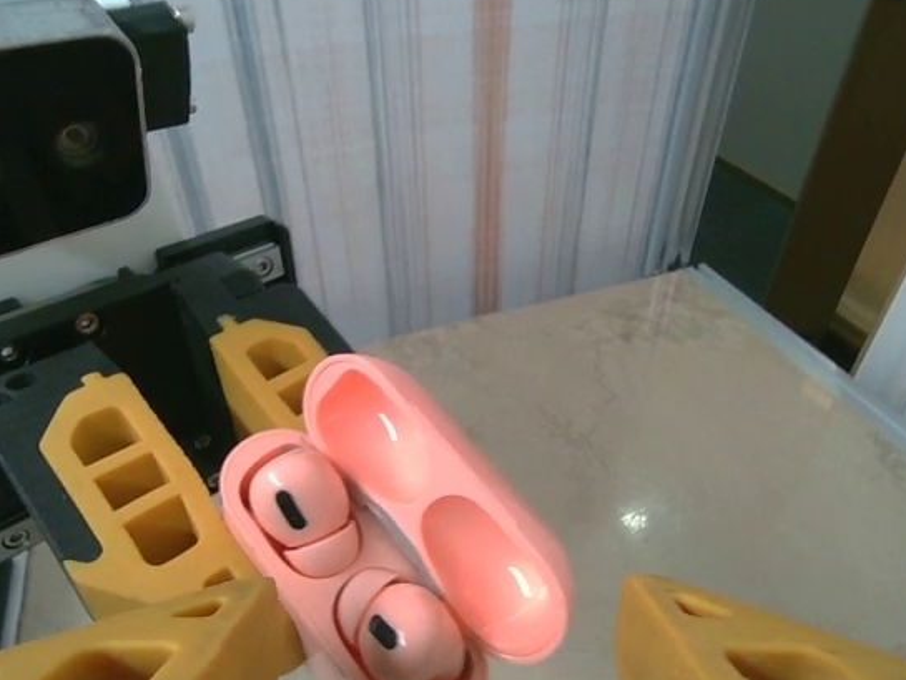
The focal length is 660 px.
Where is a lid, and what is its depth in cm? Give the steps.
Location: (494, 561)
Opposite edges: (325, 359), (561, 641)
Span in pixels = √((561 − 325)² + (641 − 359)²) = 368 px
Actual span ≈ 6.0 cm
Distance = focal length × actual span / span in pixels = 660 × 6.0 / 368 = 10.8 cm
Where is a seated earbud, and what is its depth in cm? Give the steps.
Location: (409, 640)
Opposite edges: (358, 644), (458, 628)
Span in pixels = √((458 − 358)² + (644 − 628)²) = 101 px
Actual span ≈ 1.6 cm
Distance = focal length × actual span / span in pixels = 660 × 1.6 / 101 = 10.5 cm
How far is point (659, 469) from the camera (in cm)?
55.4
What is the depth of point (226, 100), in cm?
57.0
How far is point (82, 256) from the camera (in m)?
0.151
